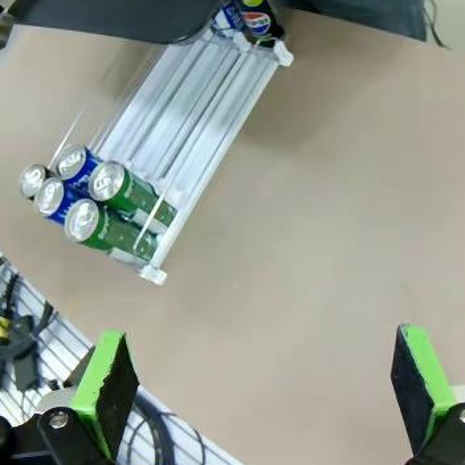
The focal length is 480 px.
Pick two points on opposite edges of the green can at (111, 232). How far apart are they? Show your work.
Real size ≈ 4.5 cm
Edges: (103, 249), (120, 216)
Apparent size = √((120 − 103)² + (249 − 216)²) = 37 px
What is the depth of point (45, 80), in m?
0.894
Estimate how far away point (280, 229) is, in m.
0.603
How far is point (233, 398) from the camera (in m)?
0.542
